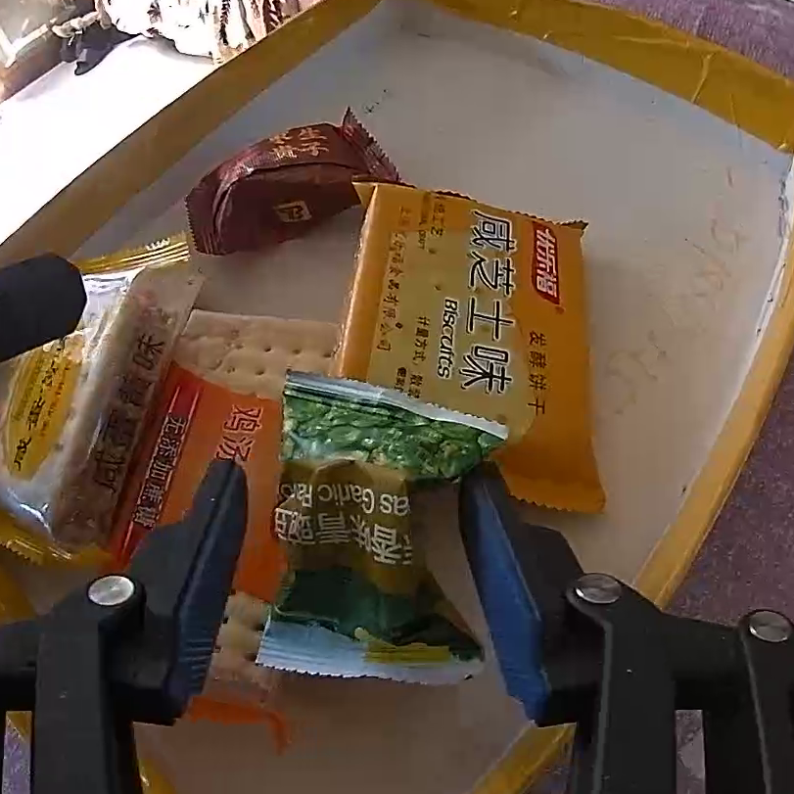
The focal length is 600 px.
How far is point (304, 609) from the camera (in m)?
0.104
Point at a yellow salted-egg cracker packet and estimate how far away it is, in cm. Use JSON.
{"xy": [60, 400], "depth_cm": 15.7}
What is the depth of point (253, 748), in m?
0.124
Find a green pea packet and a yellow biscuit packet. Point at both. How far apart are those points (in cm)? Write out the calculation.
Green pea packet: pixel (372, 528), depth ≈ 11.0 cm
Yellow biscuit packet: pixel (470, 332), depth ≈ 15.6 cm
Gap across the image ≈ 4.6 cm
Depth gap = 15.6 - 11.0 = 4.6 cm
Distance = sqrt(gap across the image^2 + depth gap^2) = sqrt(4.6^2 + 4.6^2) = 6.5 cm
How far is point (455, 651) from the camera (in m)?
0.104
